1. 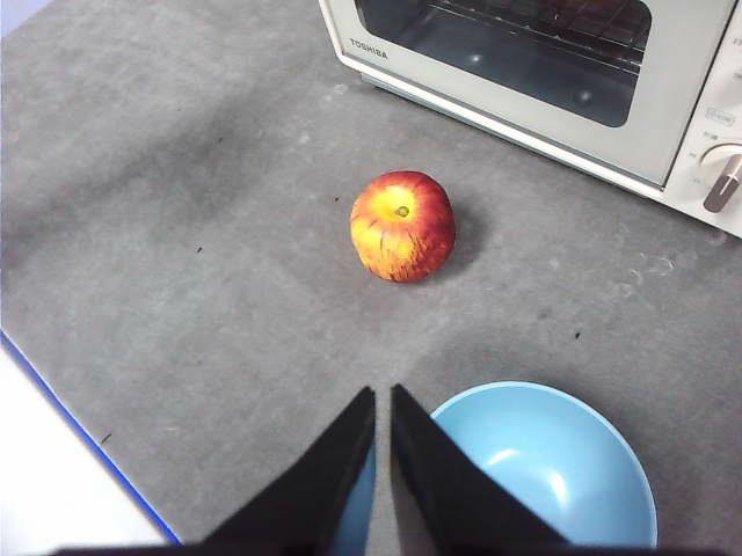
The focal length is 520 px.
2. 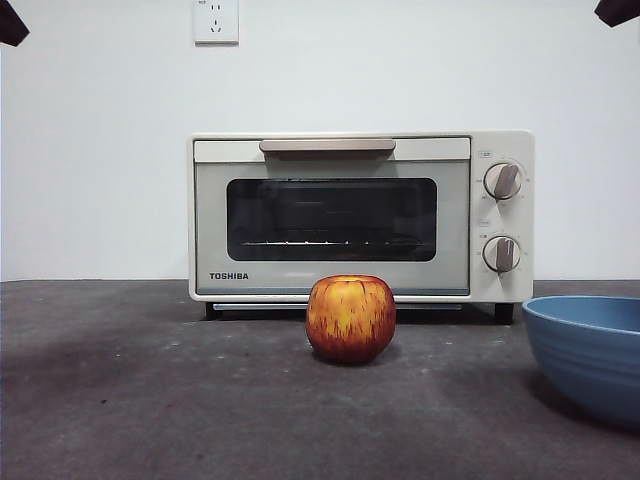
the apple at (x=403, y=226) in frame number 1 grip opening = 6.9 cm.
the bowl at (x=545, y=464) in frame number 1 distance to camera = 30.4 cm.
